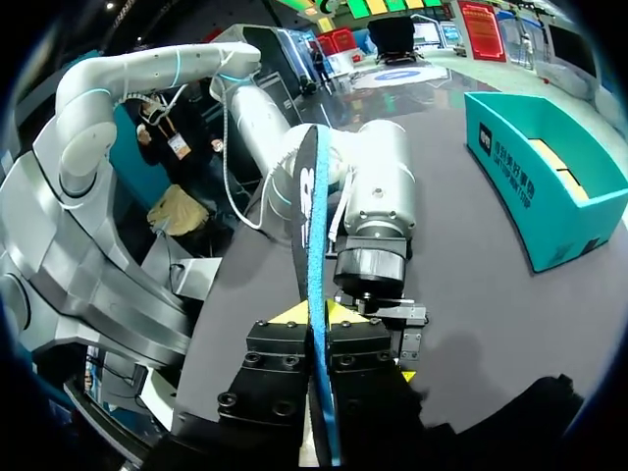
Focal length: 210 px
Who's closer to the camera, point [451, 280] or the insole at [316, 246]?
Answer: The insole at [316, 246].
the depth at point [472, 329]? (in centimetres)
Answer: ~18.5cm.
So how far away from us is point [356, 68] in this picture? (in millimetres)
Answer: ~5469mm.
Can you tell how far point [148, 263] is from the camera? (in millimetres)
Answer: ~789mm.
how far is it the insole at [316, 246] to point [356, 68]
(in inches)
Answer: ~303.1in.
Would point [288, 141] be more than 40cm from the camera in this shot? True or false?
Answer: False.
